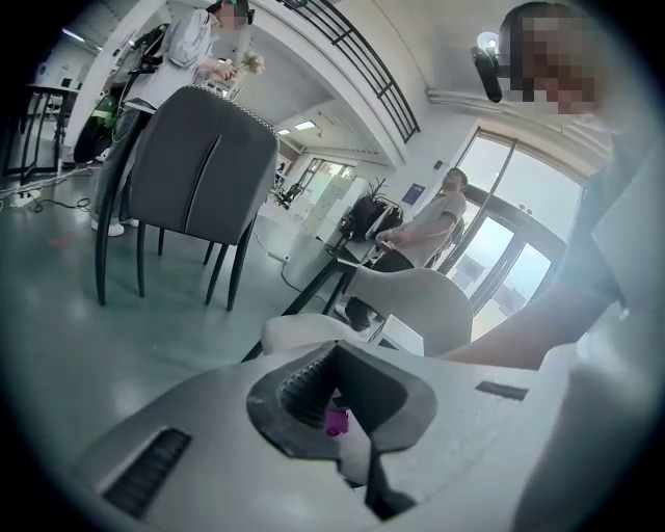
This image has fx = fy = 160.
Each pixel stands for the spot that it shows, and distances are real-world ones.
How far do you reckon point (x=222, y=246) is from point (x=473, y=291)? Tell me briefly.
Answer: The distance separating point (x=222, y=246) and point (x=473, y=291) is roughly 10.7 ft.
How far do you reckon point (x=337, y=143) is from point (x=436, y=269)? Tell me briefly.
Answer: The distance separating point (x=337, y=143) and point (x=436, y=269) is roughly 15.1 ft.
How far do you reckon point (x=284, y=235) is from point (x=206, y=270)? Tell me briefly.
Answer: The distance separating point (x=284, y=235) and point (x=206, y=270) is roughly 5.5 ft.
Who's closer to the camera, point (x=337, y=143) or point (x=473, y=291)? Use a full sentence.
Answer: Between point (x=337, y=143) and point (x=473, y=291), the one closer to the camera is point (x=473, y=291).
